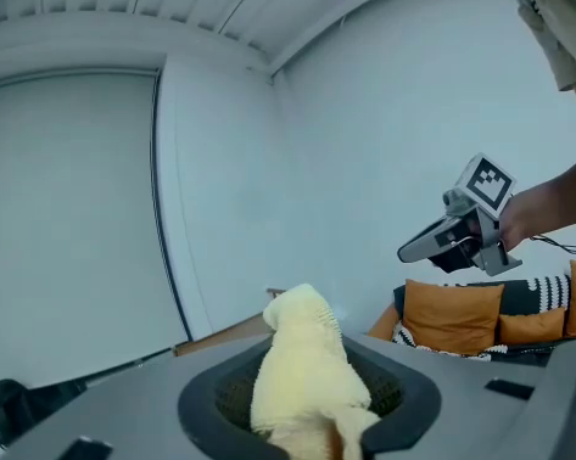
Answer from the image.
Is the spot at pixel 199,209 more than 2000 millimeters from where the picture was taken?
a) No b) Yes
a)
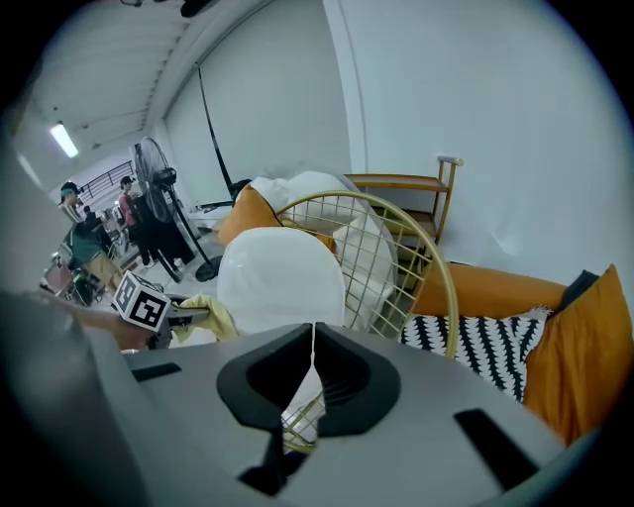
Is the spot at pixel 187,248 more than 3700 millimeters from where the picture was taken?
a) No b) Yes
a)
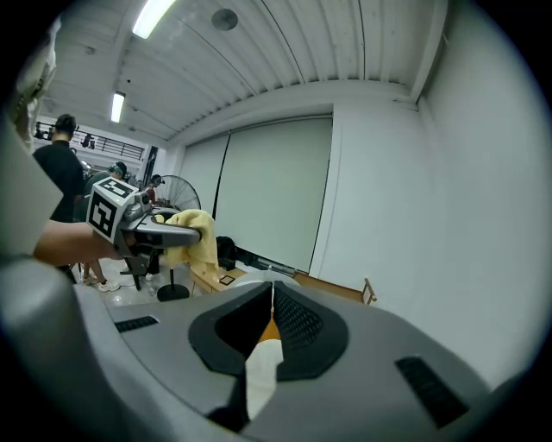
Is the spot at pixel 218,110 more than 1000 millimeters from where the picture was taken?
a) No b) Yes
b)
